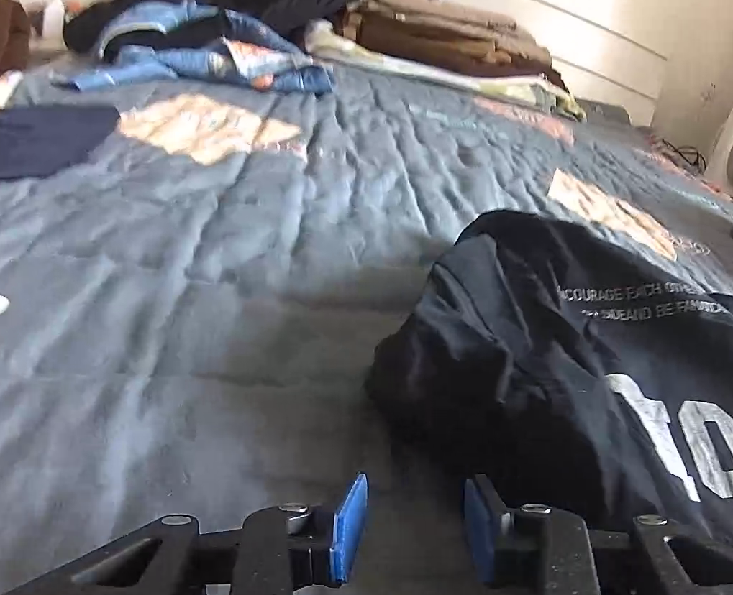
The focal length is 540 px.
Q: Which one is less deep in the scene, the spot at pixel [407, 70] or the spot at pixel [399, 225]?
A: the spot at pixel [399, 225]
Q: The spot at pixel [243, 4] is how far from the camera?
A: Approximately 1.021 m.
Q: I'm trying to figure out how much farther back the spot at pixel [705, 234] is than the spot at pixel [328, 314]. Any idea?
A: Looks like 0.454 m.
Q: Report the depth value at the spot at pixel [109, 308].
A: Close to 0.268 m.
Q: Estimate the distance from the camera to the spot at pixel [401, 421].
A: 0.233 m or so.
